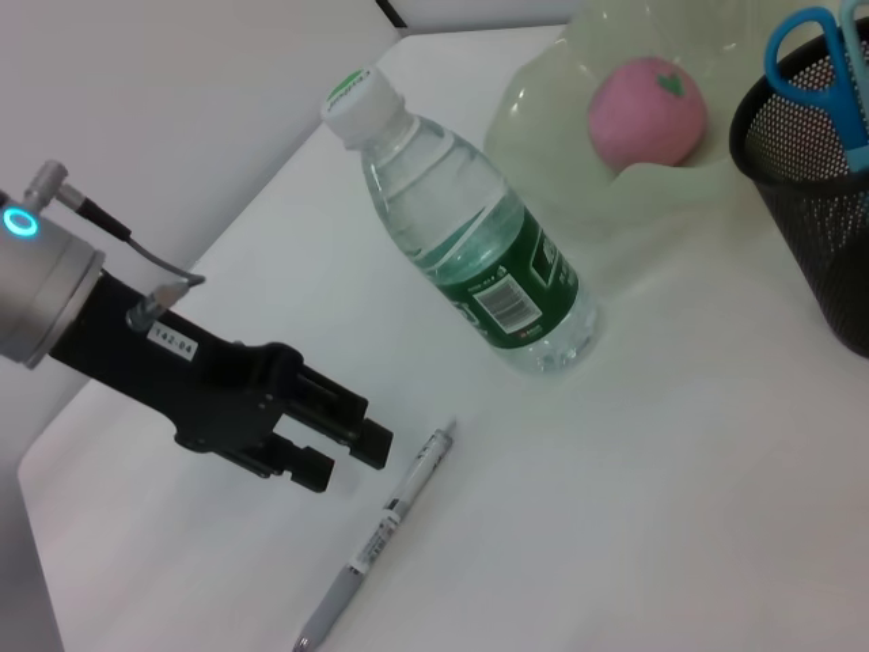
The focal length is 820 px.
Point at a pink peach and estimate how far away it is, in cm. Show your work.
Location: (648, 112)
Opposite edges: (588, 120), (708, 104)
Size in pixels = √((708 − 588)² + (120 − 104)²) = 121 px
True size ≈ 6.5 cm
Depth = focal length × true size ÷ size in pixels = 820 × 6.5 ÷ 121 = 44.0 cm
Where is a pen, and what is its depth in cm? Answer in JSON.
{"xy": [387, 522], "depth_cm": 42.6}
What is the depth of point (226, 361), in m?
0.393
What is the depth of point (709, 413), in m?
0.356
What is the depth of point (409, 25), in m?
0.905
